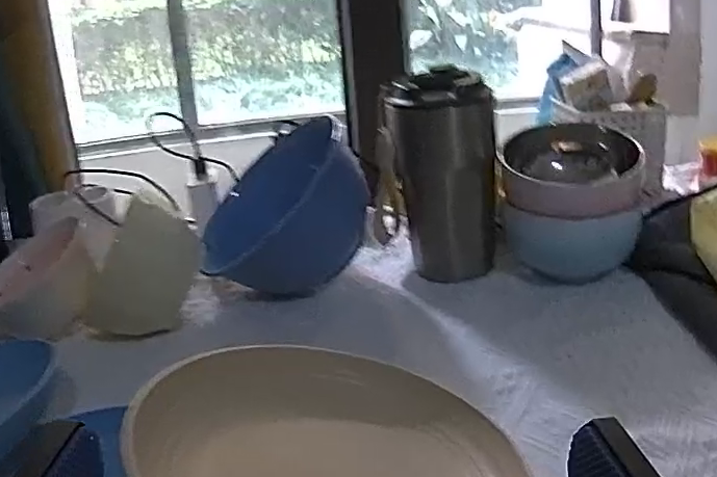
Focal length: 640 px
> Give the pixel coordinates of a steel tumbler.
443,184
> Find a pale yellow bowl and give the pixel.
142,277
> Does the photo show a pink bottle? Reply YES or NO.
NO
